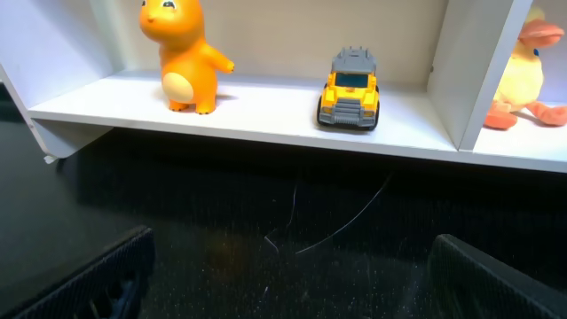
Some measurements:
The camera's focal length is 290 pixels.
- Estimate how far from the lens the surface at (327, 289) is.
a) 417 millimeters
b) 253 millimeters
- b)
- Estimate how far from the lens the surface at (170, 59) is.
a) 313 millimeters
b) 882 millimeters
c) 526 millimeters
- a)
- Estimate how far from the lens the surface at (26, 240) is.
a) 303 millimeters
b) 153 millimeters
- a)
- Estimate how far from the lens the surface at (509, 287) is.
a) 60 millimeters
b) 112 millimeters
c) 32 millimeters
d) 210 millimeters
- a)
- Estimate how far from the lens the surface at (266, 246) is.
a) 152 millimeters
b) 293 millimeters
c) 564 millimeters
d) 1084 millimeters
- b)
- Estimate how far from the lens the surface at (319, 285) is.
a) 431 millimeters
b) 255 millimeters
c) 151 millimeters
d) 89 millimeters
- b)
